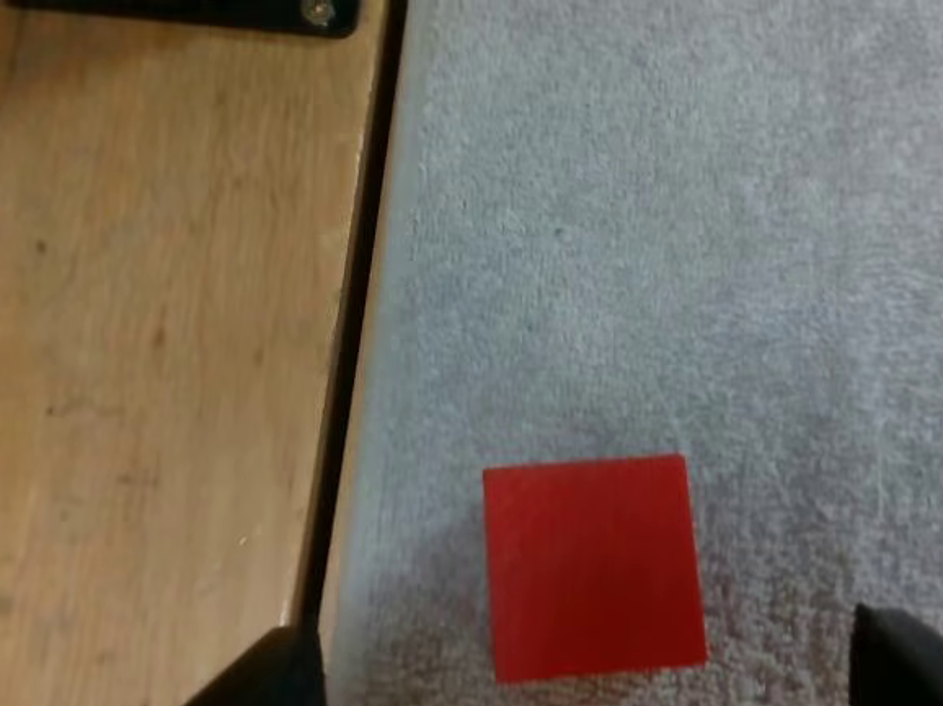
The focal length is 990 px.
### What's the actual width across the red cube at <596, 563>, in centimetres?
Roughly 3.9 centimetres.

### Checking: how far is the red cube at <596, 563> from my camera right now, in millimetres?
Roughly 185 millimetres.

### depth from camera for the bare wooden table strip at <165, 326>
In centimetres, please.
Roughly 23.5 centimetres.

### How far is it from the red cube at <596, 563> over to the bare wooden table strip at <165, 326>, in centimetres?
Roughly 12.0 centimetres.

